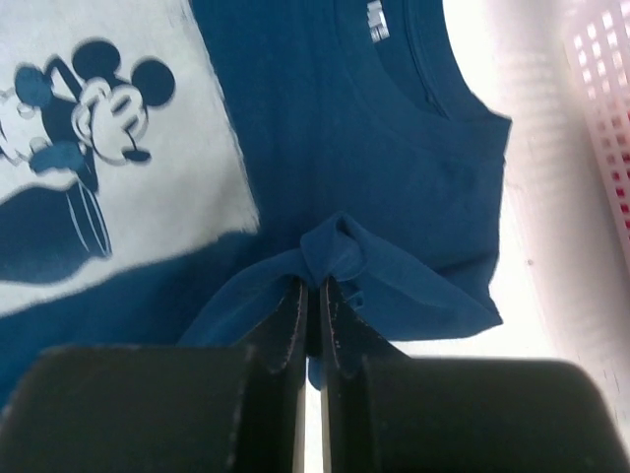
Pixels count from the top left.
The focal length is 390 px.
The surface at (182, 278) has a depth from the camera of 24 centimeters.
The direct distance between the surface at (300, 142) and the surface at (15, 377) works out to 22 centimeters.
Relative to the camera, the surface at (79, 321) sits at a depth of 23 centimeters.
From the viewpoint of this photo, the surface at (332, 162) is 24 centimeters away.
